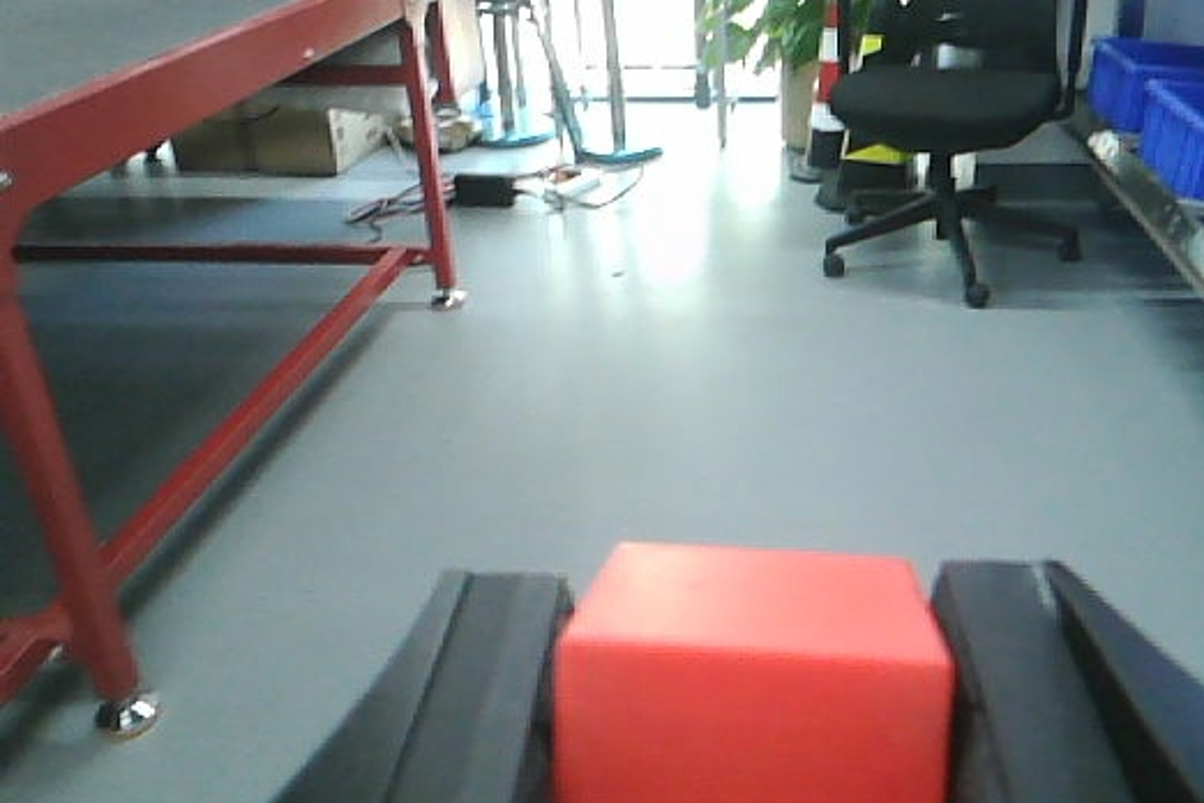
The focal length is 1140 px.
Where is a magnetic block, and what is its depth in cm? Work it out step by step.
Location: (750, 698)
Opposite edges: (554, 733), (946, 733)
Span in pixels = 946 − 554 = 392 px
True span ≈ 3.1 cm
Depth = focal length × true span ÷ span in pixels = 1140 × 3.1 ÷ 392 = 9.0 cm
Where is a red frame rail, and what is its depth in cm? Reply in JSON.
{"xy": [130, 109], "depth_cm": 146.3}
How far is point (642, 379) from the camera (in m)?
2.31
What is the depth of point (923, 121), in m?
2.42
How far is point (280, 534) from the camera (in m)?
1.87
